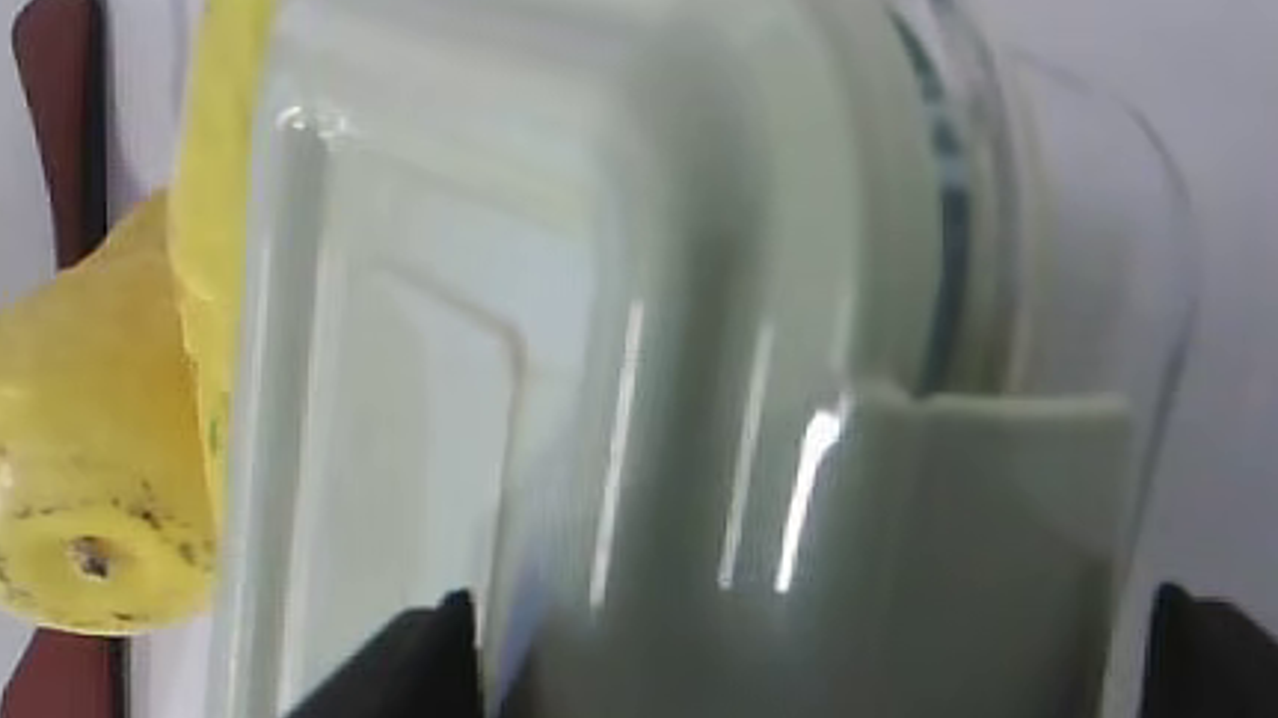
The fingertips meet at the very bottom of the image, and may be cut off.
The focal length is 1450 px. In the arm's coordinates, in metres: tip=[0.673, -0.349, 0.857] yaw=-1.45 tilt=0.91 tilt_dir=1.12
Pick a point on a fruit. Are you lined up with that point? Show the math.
Fruit: pixel (54, 491)
Spot straight below the gripper: (808, 690)
Gap right in the image ≈ -0.182 m
Gap up in the image ≈ 0.010 m
Image right, in the arm's axes = (cos(yaw), sin(yaw)) = (cos(-1.45), sin(-1.45)) = (0.121, -0.993)
Image up, in the arm's axes = (-sin(yaw), cos(yaw)) = (0.993, 0.121)
Move = gap right × image right + gap up × image up = -0.182 × (0.121, -0.993) + 0.010 × (0.993, 0.121) = (-0.012, 0.182) m
Goal = tip + move = (0.673, -0.349) + (-0.012, 0.182) = (0.661, -0.167) m
Distance to move = √((-0.012)² + 0.182²) = 0.182 m
Lined up (within 0.02 m)? 0.182 ≥ 0.02, so no
